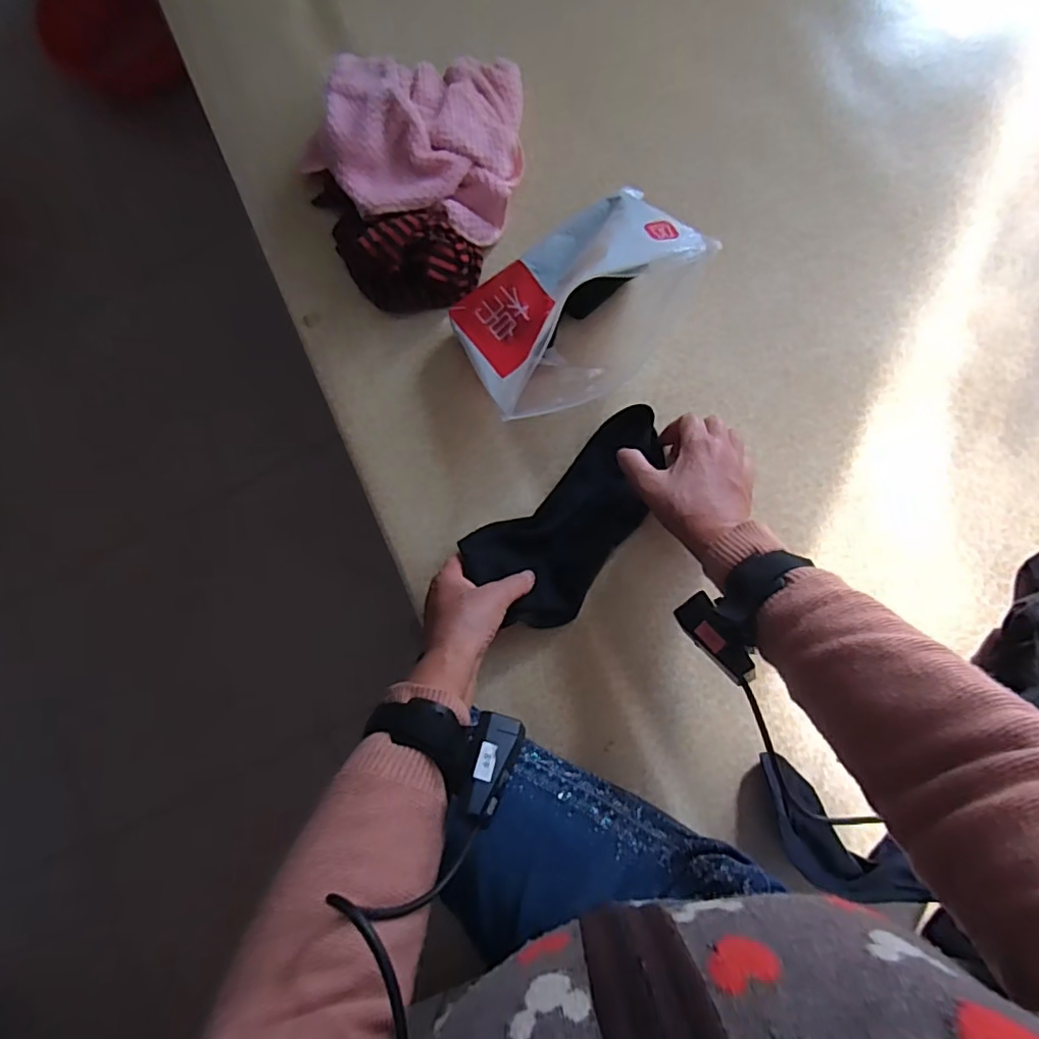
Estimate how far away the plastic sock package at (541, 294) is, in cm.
55.6
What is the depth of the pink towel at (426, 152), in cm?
60.9
